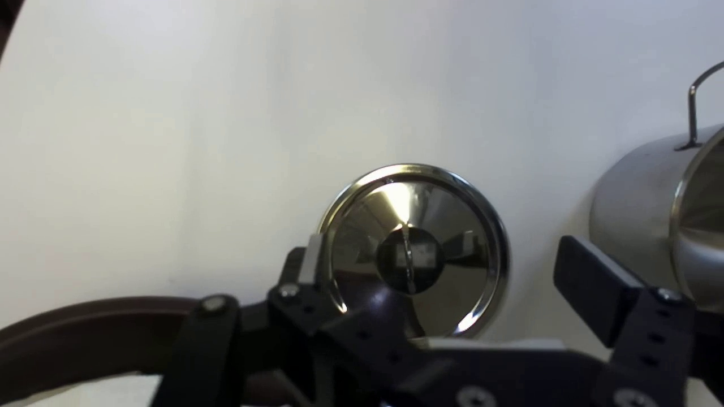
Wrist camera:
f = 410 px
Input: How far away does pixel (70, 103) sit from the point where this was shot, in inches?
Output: 9.5 inches
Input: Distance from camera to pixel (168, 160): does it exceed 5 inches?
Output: yes
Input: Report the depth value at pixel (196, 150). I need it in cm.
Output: 23.4 centimetres
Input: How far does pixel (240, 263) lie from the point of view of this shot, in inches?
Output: 9.1 inches
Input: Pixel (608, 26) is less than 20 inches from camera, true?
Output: yes
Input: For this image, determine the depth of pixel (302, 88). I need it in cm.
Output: 22.8 centimetres
